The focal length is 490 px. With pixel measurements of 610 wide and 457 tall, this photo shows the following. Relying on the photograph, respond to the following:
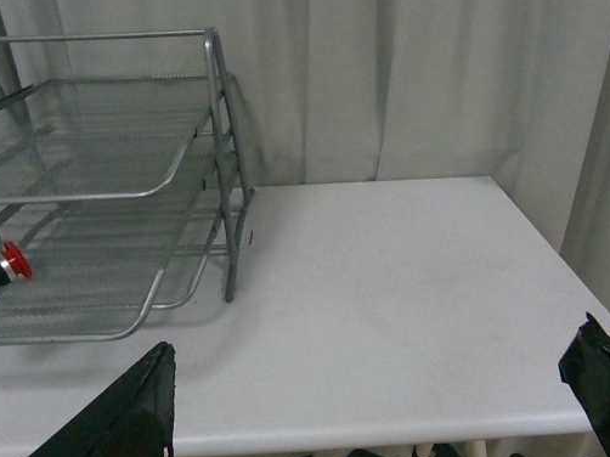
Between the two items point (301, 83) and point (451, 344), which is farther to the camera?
point (301, 83)

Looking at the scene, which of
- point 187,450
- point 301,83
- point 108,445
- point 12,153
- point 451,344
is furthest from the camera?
point 301,83

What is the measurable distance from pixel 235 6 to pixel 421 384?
0.507m

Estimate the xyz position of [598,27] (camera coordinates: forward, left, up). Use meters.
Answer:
(0.621, -0.383, 0.262)

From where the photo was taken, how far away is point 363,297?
1.792 feet

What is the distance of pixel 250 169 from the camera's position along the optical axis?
0.786 metres

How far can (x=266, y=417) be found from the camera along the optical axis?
405 millimetres

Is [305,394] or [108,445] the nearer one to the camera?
[108,445]

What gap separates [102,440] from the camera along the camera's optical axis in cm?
7.2

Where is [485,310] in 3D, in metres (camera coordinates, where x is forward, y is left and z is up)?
(0.515, -0.194, -0.088)

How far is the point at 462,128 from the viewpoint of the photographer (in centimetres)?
75.9

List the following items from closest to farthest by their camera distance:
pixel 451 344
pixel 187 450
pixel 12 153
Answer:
pixel 187 450 → pixel 451 344 → pixel 12 153

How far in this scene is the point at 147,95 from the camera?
67.4 centimetres

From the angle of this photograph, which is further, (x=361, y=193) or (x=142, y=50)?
(x=361, y=193)

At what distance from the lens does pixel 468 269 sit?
22.96 inches

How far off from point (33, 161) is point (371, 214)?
45.4 cm

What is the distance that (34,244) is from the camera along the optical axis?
65.9cm

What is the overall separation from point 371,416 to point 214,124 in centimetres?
34.5

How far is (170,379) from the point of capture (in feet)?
0.322

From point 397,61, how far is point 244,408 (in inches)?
19.94

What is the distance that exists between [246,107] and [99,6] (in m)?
0.225

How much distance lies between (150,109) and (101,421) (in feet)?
2.190

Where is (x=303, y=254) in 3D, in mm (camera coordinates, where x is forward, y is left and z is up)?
(626, 2, -34)
